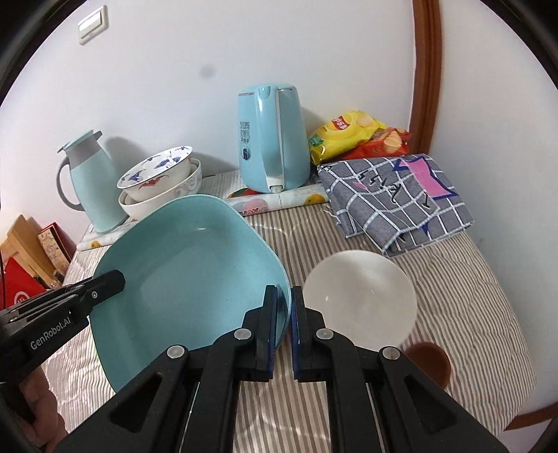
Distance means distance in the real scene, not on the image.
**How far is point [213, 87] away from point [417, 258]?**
51.3 centimetres

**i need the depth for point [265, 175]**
37.4 centimetres

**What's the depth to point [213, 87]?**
36.5 centimetres

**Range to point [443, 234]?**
30.0 centimetres

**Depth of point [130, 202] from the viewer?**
35.3 centimetres

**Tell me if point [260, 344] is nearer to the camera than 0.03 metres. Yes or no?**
No

